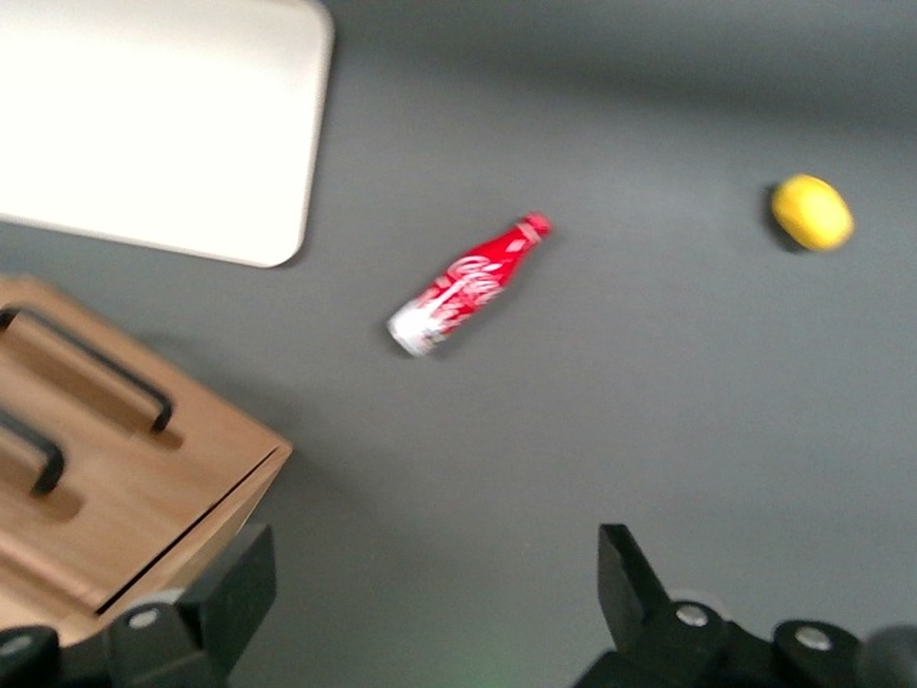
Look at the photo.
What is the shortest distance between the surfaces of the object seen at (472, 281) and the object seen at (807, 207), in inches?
roughly 9 inches
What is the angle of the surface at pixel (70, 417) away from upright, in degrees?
roughly 4°
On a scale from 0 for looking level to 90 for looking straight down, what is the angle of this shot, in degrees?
roughly 81°
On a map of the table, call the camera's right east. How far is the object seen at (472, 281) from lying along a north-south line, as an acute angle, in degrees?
roughly 48°
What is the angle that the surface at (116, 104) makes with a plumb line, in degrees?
roughly 89°
